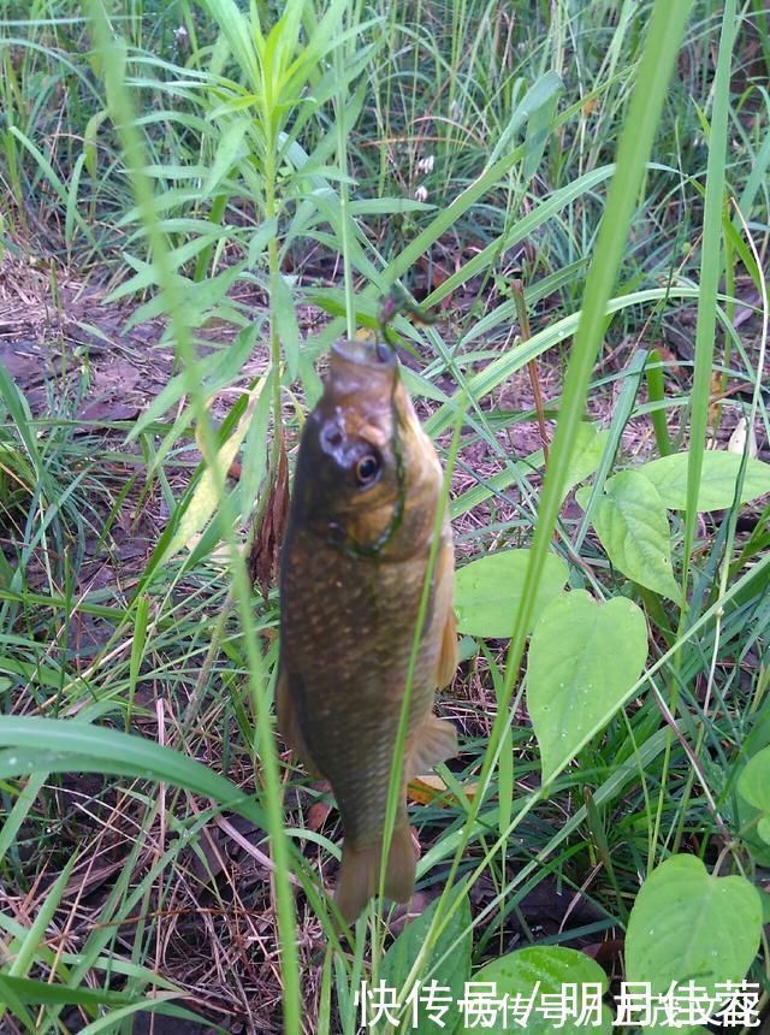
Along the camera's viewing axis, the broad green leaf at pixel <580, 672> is 0.453m out.
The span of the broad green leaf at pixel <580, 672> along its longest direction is 0.065m.
